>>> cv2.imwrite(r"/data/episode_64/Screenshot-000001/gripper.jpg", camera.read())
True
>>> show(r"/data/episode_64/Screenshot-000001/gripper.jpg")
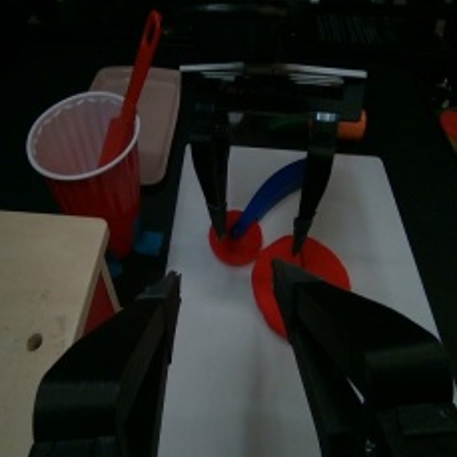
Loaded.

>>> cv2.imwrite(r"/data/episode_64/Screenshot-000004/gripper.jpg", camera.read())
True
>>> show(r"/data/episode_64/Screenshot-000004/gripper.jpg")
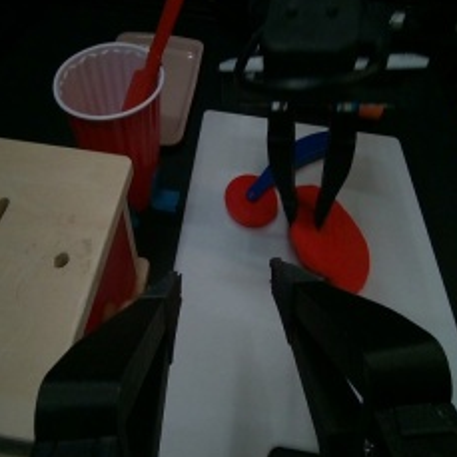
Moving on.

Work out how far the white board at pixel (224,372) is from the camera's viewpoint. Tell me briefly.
Its depth is about 27 cm.
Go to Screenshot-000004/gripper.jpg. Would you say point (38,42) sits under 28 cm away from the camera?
no
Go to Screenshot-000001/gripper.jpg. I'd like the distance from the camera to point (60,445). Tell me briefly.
The camera is 7 cm from point (60,445).
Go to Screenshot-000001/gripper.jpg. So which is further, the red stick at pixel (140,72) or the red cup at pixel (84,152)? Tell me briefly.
The red cup is further.
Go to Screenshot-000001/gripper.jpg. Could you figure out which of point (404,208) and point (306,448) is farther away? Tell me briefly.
Point (404,208).
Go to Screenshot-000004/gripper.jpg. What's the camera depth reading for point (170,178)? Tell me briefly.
The camera is 37 cm from point (170,178).
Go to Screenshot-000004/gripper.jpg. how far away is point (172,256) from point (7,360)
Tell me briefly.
Looks like 18 cm.
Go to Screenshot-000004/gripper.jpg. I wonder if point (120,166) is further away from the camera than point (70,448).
yes
